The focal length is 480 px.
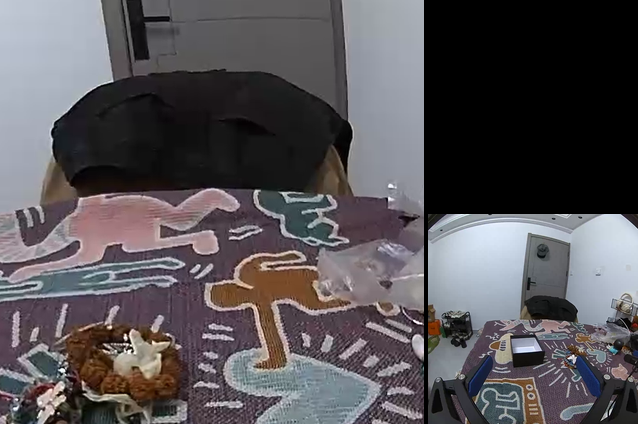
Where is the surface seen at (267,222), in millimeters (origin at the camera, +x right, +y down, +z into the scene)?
(66, 11, 576)

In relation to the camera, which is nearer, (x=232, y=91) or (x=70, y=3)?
(x=232, y=91)

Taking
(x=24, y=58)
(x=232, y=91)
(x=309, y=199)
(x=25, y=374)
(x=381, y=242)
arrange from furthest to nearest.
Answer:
(x=24, y=58), (x=232, y=91), (x=309, y=199), (x=381, y=242), (x=25, y=374)

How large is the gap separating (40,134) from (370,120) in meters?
1.218

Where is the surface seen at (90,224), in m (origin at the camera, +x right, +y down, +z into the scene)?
(-0.148, 0.014, 0.581)

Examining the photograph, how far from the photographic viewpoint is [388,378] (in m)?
0.321

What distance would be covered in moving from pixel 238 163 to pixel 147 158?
0.147 meters

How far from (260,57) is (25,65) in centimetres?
86.8

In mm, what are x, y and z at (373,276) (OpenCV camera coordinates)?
(135, 48, 385)

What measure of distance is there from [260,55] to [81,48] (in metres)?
0.654

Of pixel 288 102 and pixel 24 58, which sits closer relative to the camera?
pixel 288 102

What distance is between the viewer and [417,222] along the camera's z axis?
443 mm

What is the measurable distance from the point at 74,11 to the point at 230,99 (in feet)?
3.657

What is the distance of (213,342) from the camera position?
1.213 ft

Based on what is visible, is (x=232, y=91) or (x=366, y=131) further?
(x=366, y=131)

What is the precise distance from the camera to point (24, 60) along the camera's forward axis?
5.452 ft

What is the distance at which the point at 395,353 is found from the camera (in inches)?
13.70

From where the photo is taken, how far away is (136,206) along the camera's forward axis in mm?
591

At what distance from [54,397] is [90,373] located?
2.9 cm

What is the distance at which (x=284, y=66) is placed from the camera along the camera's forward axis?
1792mm

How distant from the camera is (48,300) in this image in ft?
1.447

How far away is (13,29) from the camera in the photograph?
1.616 meters

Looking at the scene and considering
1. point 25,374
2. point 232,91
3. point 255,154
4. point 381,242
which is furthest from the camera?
point 232,91
